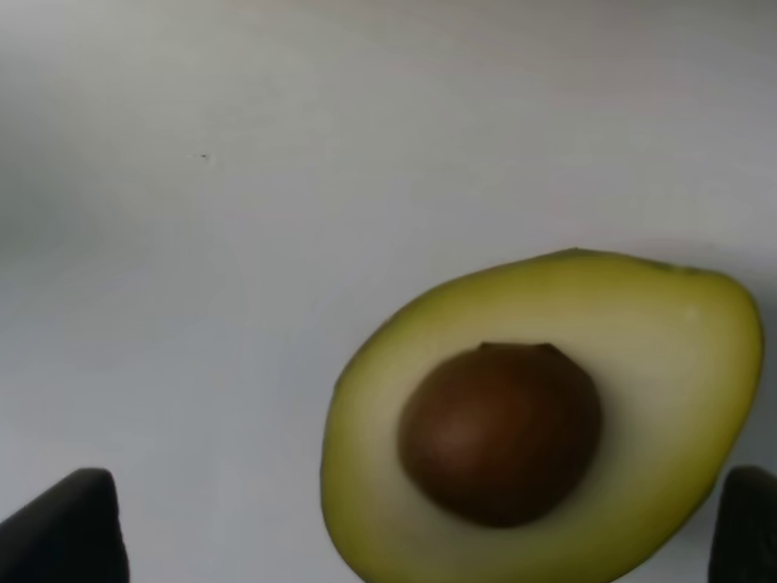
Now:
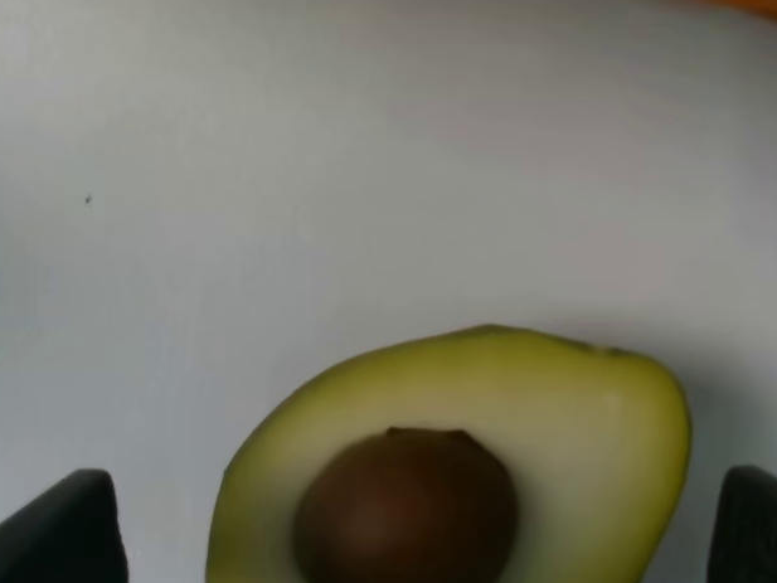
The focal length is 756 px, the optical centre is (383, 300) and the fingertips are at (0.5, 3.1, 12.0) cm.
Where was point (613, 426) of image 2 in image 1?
[691, 337]
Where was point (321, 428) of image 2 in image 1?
[419, 345]
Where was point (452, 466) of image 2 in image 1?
[542, 373]
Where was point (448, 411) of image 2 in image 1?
[536, 327]
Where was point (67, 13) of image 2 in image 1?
out of view
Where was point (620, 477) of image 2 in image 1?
[697, 384]
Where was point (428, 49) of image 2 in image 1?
out of view
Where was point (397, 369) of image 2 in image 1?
[488, 291]
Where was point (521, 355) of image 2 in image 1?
[605, 275]
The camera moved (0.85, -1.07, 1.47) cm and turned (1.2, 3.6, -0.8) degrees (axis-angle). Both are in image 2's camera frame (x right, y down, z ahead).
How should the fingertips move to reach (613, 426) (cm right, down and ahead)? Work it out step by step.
Match in image 1: (691, 337)
Lens distortion: small
Corrected for the turn = (691, 337) rotated by (-1.2, -3.6, 0.8) degrees = (637, 356)
Shift in y = 356 - 426 = -70 px
Pixels from centre = 356 - 300 = 56 px
Depth = (focal length * move down - pixels from centre * move ahead) / shift = (756 * (-1.07) - 56 * 1.47) / (-70) = (-808.92 - 82.32) / (-70) = -891.24 / (-70) = 12.7 cm
Right of the camera = (x - centre x) * depth / focal length = (613 - 383) * 12.7 / 756 = 3.9 cm
Down from the camera = (y - centre y) * depth / focal length = (426 - 300) * 12.7 / 756 = 2.1 cm
Offset = (right, down, depth) - fingertips = (3.9, 2.1, 12.7) - (0.5, 3.1, 12.0) = (3.4, -1.0, 0.7) cm
Is that point where the fingertips would close? maybe
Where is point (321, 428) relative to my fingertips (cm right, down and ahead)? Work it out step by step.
Match in image 1: (419, 345)
Lens distortion: small
Corrected for the turn = (419, 345) rotated by (-1.2, -3.6, 0.8) degrees = (371, 361)
Shift in y = 361 - 428 = -67 px
Pixels from centre = 361 - 300 = 61 px
Depth = (focal length * move down - pixels from centre * move ahead) / shift = (756 * (-1.07) - 61 * 1.47) / (-67) = (-808.92 - 89.67) / (-67) = -898.59 / (-67) = 13.4 cm
Right of the camera = (x - centre x) * depth / focal length = (321 - 383) * 13.4 / 756 = -1.1 cm
Down from the camera = (y - centre y) * depth / focal length = (428 - 300) * 13.4 / 756 = 2.3 cm
Offset = (right, down, depth) - fingertips = (-1.1, 2.3, 13.4) - (0.5, 3.1, 12.0) = (-1.6, -0.8, 1.4) cm
Is that point where the fingertips would close? no
